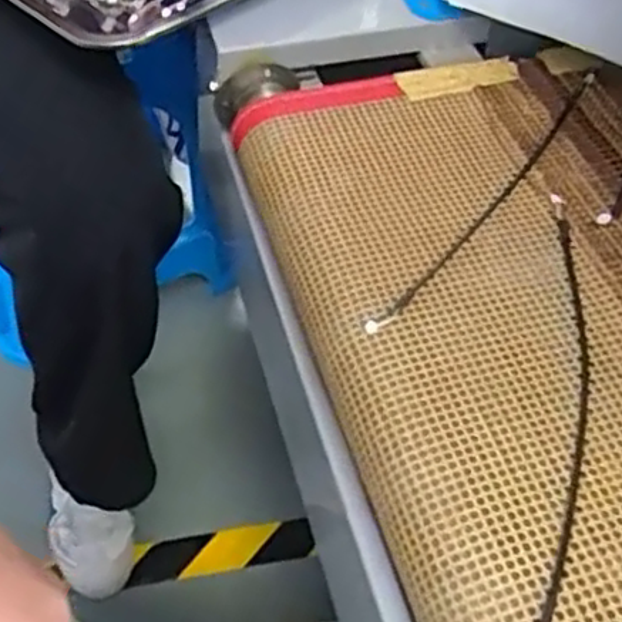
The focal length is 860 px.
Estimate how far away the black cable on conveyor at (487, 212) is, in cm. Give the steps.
Opposite edges: (593, 81), (366, 335)
Physical span ≈ 21.0 cm
Span in pixels = √((593 - 366)² + (335 - 81)²) = 341 px
Depth = focal length × physical span / span in pixels = 860 × 21.0 / 341 = 53.0 cm
